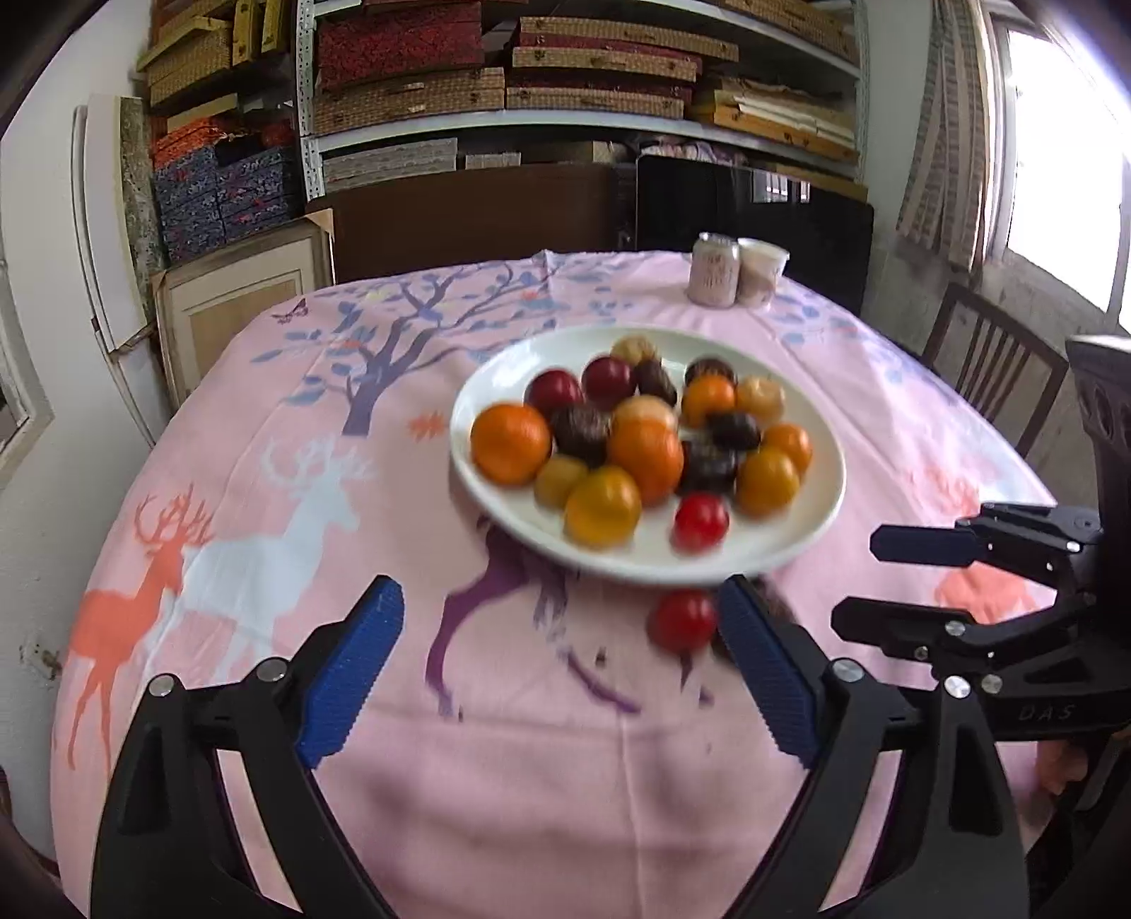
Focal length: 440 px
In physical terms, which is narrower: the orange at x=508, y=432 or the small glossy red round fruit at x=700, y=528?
small glossy red round fruit
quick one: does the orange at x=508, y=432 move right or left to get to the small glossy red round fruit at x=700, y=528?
right
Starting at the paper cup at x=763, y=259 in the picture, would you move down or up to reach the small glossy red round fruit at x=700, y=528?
down
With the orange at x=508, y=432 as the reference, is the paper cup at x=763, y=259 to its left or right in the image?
right
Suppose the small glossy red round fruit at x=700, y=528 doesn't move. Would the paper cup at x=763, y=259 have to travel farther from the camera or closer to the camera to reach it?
closer
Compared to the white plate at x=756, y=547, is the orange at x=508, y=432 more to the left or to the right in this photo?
left
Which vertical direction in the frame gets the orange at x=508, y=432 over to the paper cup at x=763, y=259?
up
